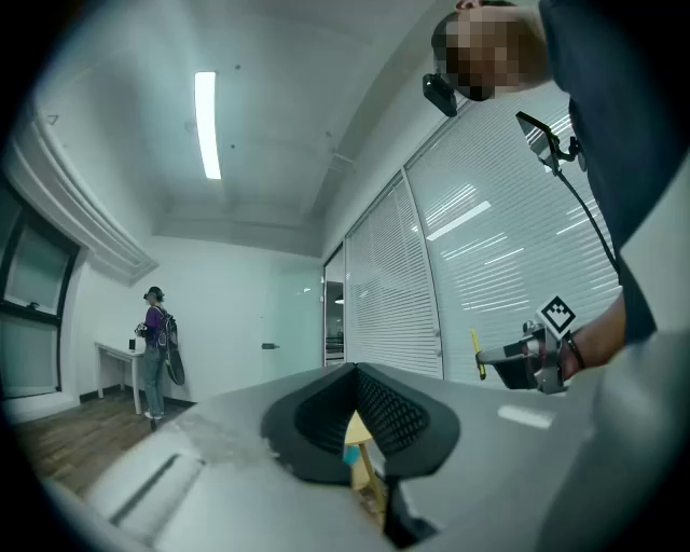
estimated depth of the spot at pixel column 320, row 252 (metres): 2.863
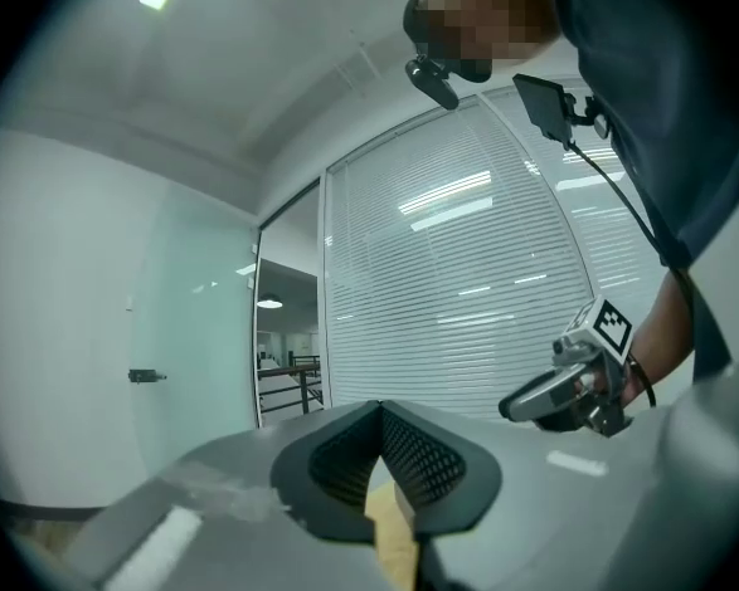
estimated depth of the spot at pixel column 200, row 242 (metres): 1.161
